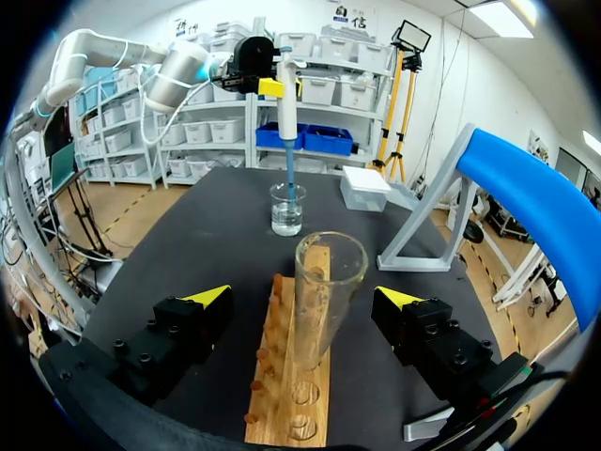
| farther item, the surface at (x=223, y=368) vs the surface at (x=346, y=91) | surface at (x=346, y=91) |
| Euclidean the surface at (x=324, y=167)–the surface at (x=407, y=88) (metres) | 1.36 |
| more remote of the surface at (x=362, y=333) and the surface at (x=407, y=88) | surface at (x=407, y=88) |
